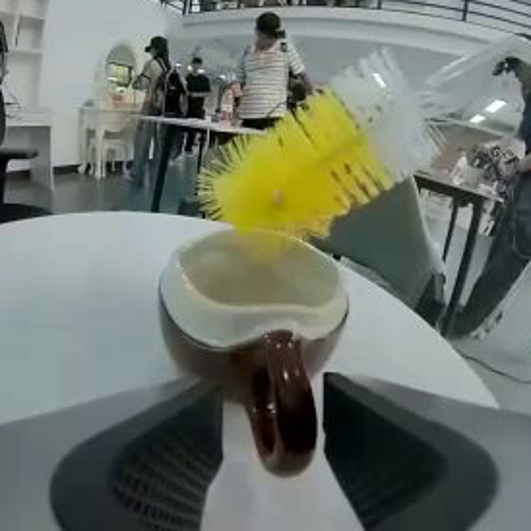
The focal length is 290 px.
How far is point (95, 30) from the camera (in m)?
2.430
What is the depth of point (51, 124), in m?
2.059
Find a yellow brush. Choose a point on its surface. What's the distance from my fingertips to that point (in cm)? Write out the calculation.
Where the fingertips would meet: pixel (293, 366), depth ≈ 11.0 cm
Yellow brush: pixel (359, 138), depth ≈ 12.8 cm
Ahead = object depth - fingertip depth = 12.8 - 11.0 = 1.8 cm
Right of the fingertips ≈ 3.2 cm
Down from the fingertips ≈ -9.6 cm
Distance = √(ahead² + right² + down²) = √(1.8² + 3.2² + (-9.6)²) = 10.3 cm
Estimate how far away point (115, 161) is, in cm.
314.8
